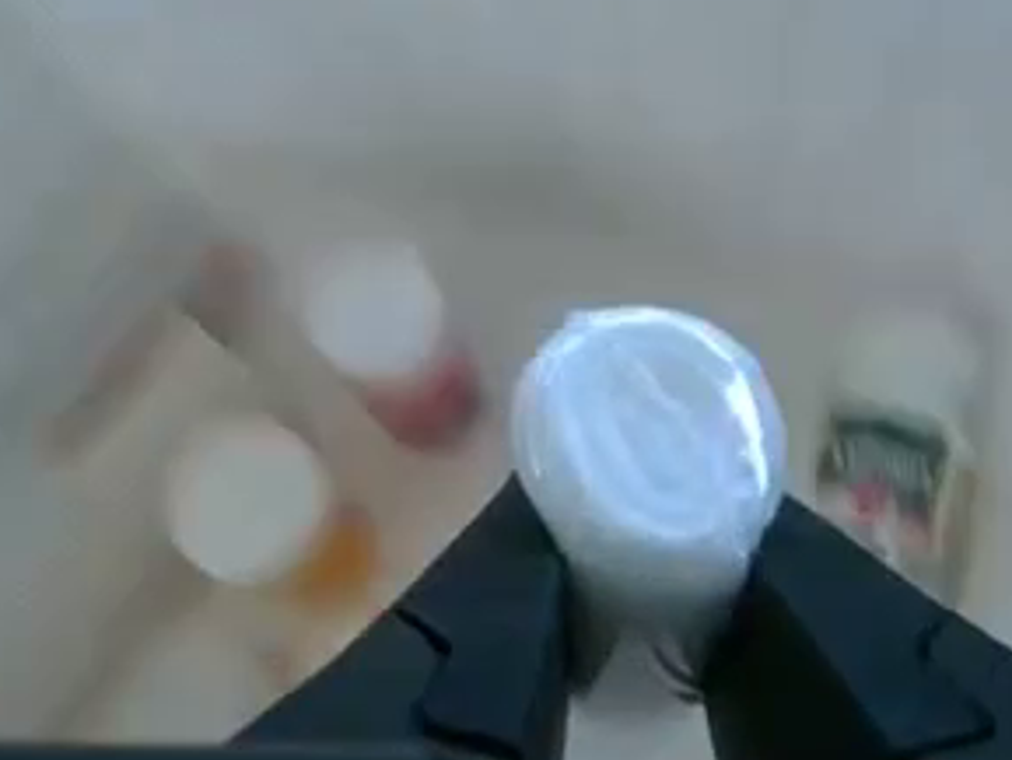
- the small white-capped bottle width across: 2cm.
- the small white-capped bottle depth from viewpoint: 9cm.
